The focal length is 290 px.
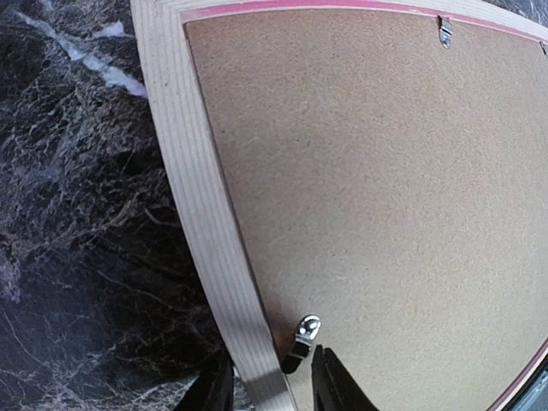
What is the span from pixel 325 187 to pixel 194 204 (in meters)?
0.05

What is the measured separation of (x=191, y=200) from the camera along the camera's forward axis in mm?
86

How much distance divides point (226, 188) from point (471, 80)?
0.15 metres

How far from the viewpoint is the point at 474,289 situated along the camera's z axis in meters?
0.14

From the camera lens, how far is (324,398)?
72 millimetres

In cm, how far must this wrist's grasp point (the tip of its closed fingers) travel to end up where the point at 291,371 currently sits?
2.0

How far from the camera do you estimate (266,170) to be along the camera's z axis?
0.328ft

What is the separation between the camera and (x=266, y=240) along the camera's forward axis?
4.00 inches

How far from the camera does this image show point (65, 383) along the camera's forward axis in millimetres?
87

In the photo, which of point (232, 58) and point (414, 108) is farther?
point (414, 108)

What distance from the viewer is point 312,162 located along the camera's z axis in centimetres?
10.4

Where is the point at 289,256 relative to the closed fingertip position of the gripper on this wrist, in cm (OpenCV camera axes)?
(0.6, -3.6, 1.2)

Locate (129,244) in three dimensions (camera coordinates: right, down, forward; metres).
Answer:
(-0.046, 0.013, 0.092)

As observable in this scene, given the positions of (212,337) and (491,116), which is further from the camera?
(491,116)

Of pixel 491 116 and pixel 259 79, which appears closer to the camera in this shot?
pixel 259 79

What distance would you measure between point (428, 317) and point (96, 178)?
15.8 cm

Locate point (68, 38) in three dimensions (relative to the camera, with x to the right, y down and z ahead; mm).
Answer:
(-72, -61, 77)

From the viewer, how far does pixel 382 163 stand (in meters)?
0.11

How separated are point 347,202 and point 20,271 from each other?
0.417ft

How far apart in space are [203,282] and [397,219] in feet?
0.27

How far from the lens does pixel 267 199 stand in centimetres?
10.0

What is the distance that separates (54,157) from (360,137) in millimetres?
113

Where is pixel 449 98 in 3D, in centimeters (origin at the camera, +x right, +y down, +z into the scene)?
(9.2, -5.4, 12.1)

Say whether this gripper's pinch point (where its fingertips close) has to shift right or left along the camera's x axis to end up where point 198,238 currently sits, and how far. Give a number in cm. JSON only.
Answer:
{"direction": "left", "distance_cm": 2.3}

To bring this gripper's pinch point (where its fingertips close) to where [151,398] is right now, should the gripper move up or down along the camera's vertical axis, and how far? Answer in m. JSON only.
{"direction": "down", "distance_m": 0.026}
